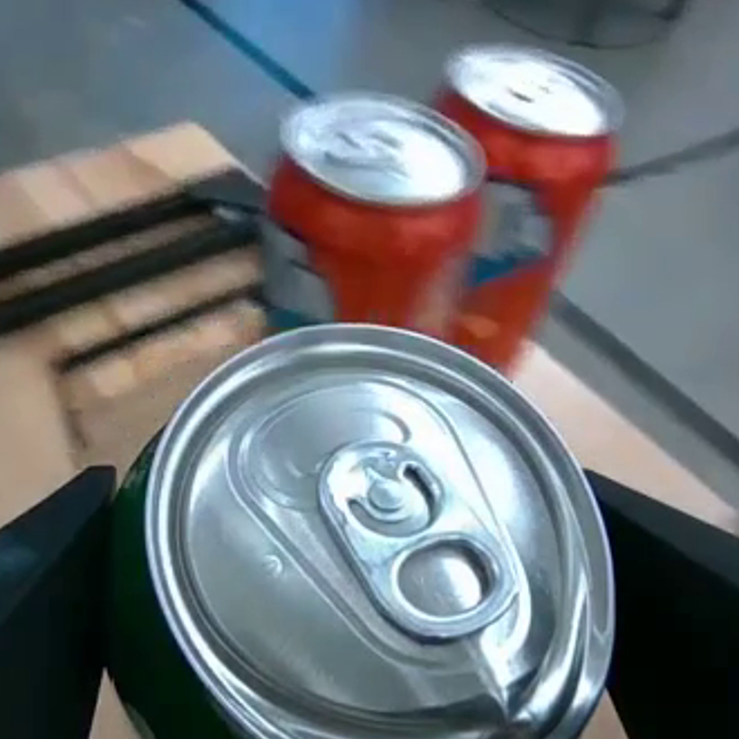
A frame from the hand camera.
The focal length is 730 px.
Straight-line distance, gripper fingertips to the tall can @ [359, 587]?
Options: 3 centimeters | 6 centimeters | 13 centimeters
3 centimeters
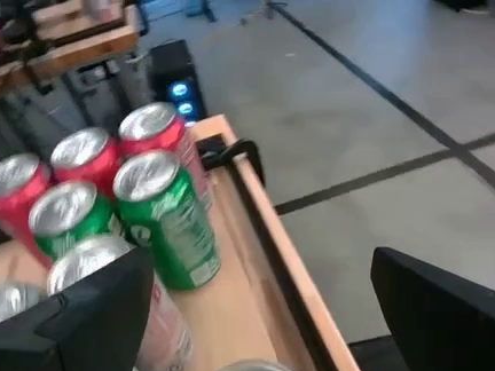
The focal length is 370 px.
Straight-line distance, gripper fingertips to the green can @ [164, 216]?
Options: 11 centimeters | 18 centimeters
18 centimeters
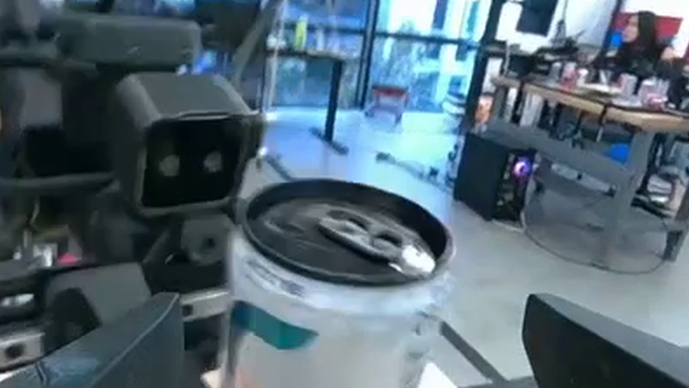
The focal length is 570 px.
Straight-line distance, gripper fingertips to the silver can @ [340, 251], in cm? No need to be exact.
3 centimeters.
